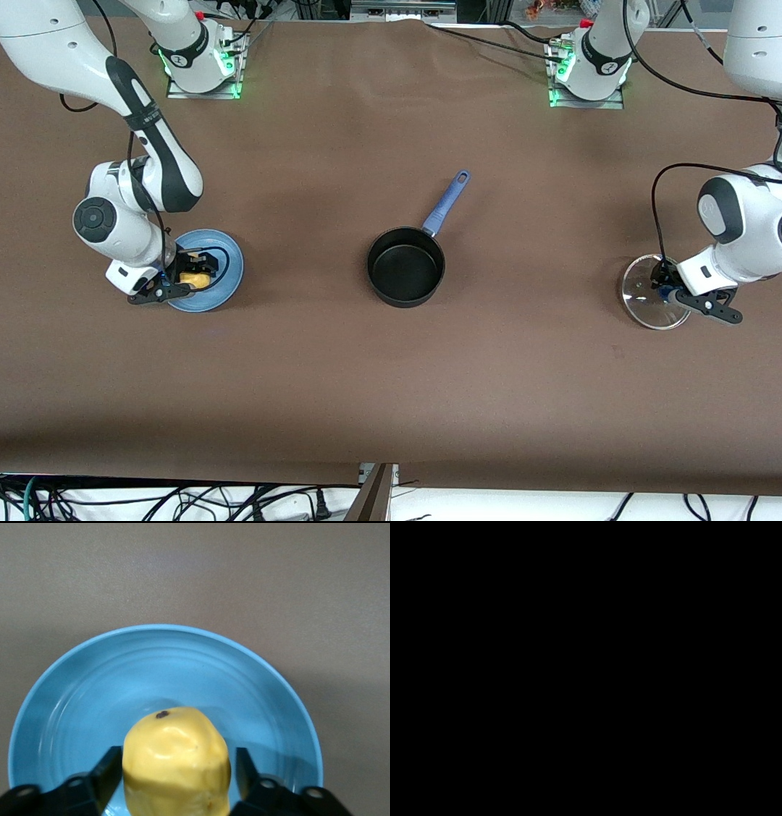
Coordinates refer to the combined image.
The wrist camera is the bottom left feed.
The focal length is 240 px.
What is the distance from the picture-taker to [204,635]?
139 mm

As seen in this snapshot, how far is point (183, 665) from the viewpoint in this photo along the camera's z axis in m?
0.15

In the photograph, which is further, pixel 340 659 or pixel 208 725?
pixel 340 659

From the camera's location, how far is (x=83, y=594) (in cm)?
15.7

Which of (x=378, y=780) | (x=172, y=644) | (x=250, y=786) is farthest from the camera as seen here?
(x=378, y=780)

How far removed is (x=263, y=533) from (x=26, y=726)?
0.19 meters

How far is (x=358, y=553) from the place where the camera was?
0.480 ft

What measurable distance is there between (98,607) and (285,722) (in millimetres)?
144

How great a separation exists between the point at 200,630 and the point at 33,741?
13.0cm

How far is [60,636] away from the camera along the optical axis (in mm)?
162

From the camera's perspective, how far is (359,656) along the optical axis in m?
0.15

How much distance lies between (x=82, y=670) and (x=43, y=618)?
51mm

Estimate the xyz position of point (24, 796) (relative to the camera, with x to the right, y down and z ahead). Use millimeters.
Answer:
(-73, 53, 99)

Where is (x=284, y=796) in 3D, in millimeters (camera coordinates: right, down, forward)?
(40, 57, 106)

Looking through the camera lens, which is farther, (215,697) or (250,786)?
(215,697)

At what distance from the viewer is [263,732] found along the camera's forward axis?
0.15 metres

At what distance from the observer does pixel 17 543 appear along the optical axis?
6.07 inches

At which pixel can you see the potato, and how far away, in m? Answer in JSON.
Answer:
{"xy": [177, 755], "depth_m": 0.118}
